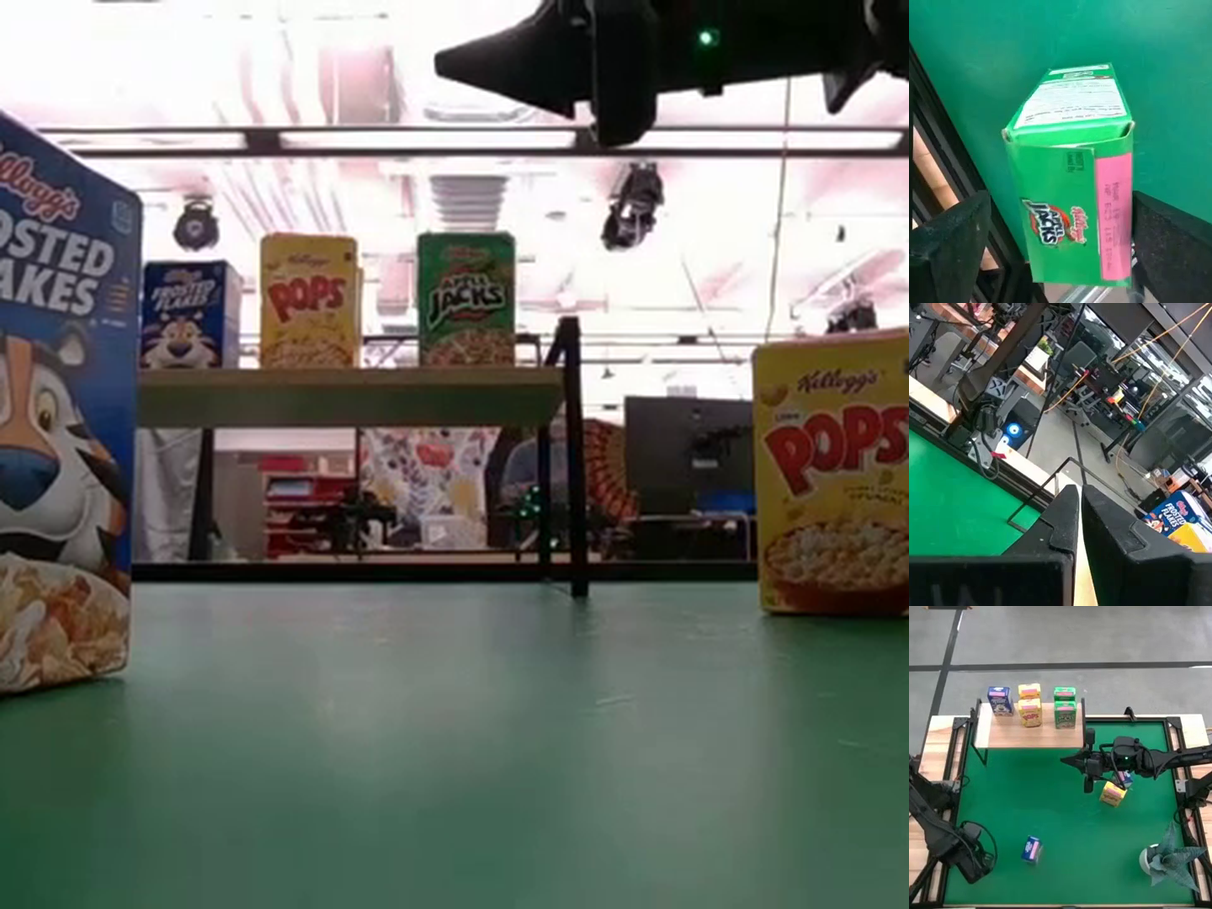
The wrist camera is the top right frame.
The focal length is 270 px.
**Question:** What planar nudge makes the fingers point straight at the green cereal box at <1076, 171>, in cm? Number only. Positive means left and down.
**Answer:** [-0.3, -2.0]

